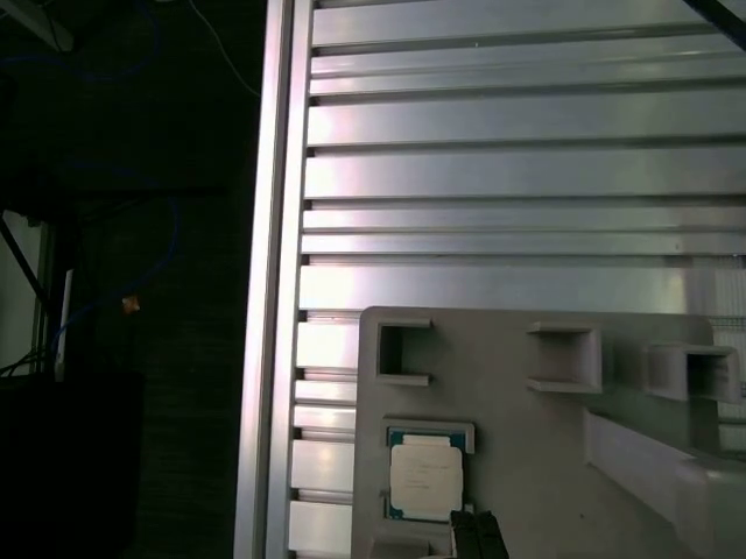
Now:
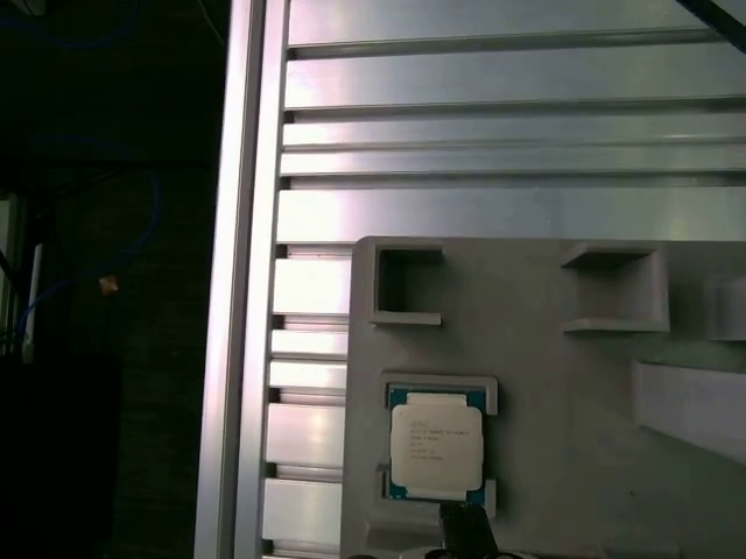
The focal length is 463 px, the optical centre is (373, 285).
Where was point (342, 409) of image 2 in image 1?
[351, 445]
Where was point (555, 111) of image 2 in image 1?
[524, 203]
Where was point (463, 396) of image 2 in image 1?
[447, 438]
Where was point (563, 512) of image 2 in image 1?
[527, 531]
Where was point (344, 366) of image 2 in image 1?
[354, 411]
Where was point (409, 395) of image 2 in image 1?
[405, 437]
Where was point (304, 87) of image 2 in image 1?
[321, 180]
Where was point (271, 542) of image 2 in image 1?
[294, 552]
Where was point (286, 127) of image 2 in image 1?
[306, 213]
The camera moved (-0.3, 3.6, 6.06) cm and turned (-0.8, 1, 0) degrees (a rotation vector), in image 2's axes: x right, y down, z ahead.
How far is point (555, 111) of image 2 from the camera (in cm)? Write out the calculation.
In image 1: (524, 203)
Lens distortion: small
With the camera's turn undone = (524, 203) rotated by (0.8, -1, 0) degrees = (515, 197)
Shift in y = 197 − 111 = 86 px
Pixels from centre = 197 − 285 = -88 px
Depth = (focal length × move down − pixels from centre × move ahead) / shift = (463 × 3.6 − (-88) × 6.06) / 86 = (1666.8 − (-533.28)) / 86 = 2200.08 / 86 = 25.6 cm
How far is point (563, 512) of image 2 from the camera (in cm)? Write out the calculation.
In image 1: (527, 531)
Lens distortion: small
With the camera's turn undone = (527, 531) rotated by (0.8, -1, 0) degrees = (517, 521)
Shift in x = 517 − 563 = -46 px
Pixels from centre = 517 − 373 = 144 px
Depth = (focal length × move right − pixels from centre × move ahead) / shift = (463 × (-0.3) − 144 × 6.06) / (-46) = (-138.9 − 872.64) / (-46) = -1011.54 / (-46) = 22.0 cm
